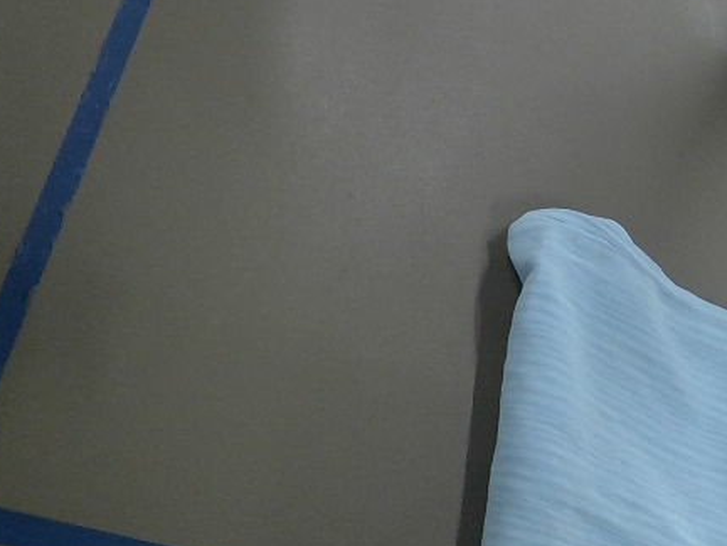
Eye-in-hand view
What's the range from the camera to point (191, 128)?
29.8 cm
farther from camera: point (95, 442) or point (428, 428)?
point (428, 428)
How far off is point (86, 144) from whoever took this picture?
27.6 cm
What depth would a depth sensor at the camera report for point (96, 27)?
29.0 cm
